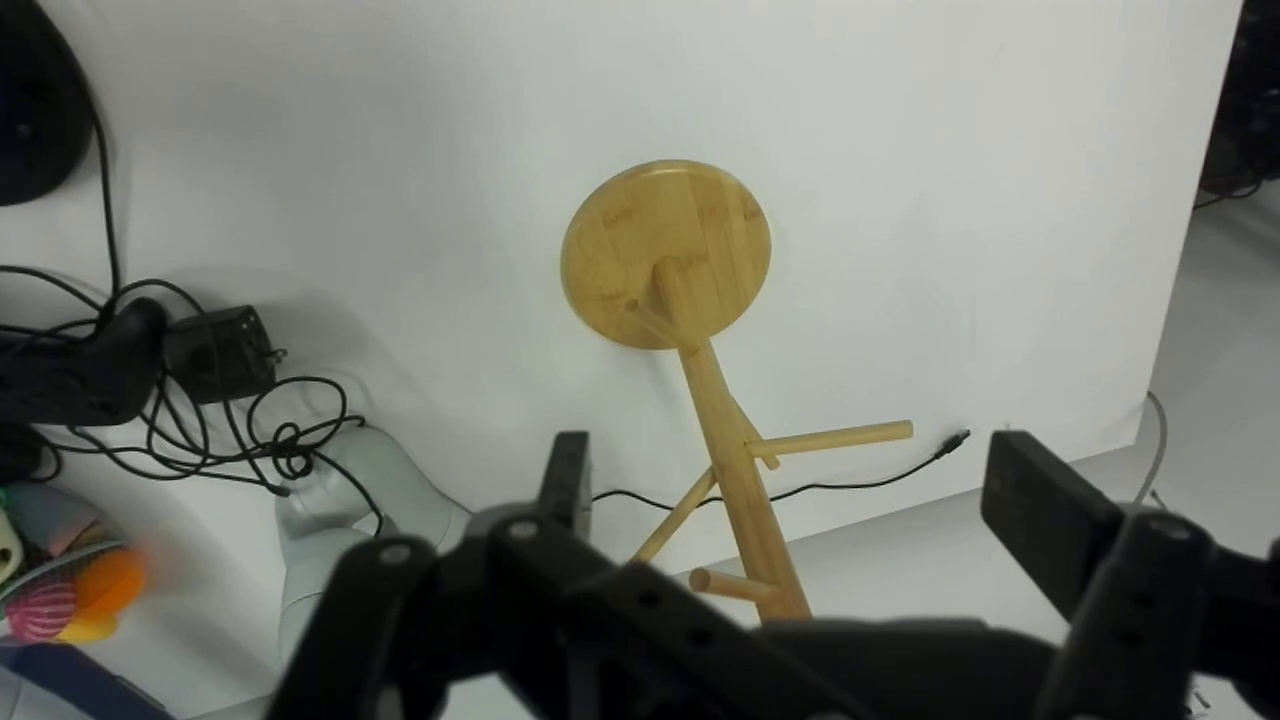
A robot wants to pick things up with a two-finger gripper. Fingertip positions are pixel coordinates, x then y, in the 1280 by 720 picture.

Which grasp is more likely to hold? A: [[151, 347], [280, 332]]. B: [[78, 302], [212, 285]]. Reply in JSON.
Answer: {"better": "A", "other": "off_balance"}

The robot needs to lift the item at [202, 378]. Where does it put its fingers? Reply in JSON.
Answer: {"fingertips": [[154, 338], [282, 346]]}

